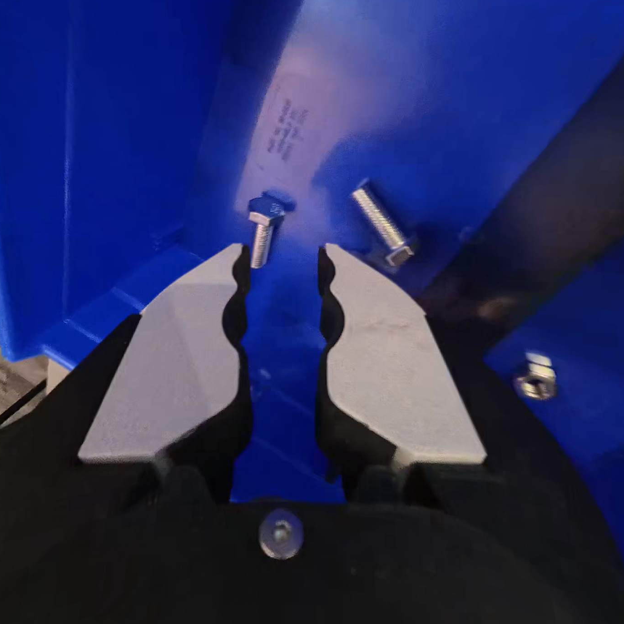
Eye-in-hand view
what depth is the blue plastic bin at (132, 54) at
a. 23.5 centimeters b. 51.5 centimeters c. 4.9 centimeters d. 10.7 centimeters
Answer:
d.
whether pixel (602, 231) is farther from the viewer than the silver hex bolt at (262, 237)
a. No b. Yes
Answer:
a.
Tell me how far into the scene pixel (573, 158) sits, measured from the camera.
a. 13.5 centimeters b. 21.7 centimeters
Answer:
a.
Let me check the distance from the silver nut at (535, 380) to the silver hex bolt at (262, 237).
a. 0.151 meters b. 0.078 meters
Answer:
a.
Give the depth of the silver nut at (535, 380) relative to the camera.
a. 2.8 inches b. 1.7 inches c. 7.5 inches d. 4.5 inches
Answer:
c.
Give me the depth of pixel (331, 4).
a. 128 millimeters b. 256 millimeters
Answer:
a.
